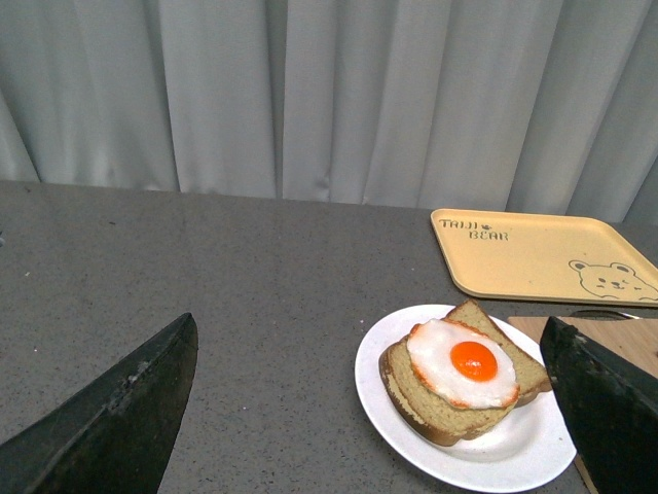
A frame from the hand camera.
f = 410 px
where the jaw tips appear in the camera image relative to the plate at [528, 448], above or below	above
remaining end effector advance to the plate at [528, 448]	13.6 centimetres
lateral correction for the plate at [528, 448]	right
